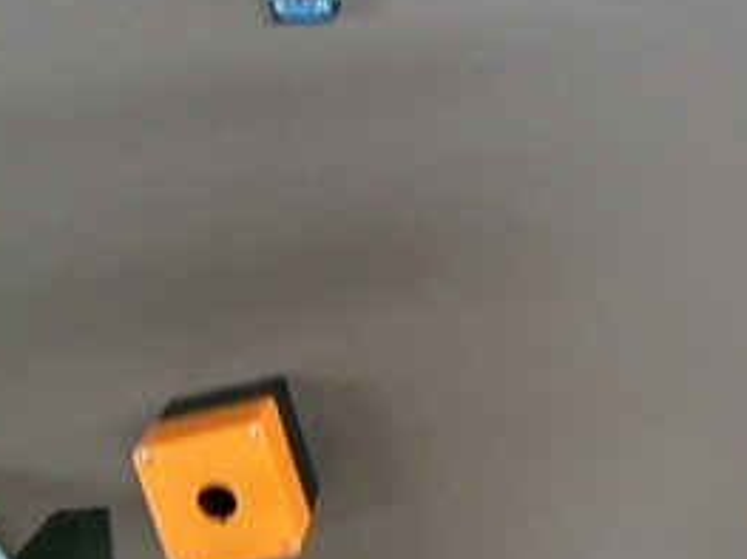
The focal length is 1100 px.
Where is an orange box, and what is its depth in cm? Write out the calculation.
Location: (225, 466)
Endpoints: (147, 497), (308, 462)
Size in the image = sqrt((308 - 147)^2 + (497 - 462)^2) = 165 px
True size: about 8.6 cm
Depth = focal length * true size / size in the image = 1100 * 8.6 / 165 = 57.3 cm
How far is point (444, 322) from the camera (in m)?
0.625
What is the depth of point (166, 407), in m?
0.637
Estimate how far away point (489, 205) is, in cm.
61.2
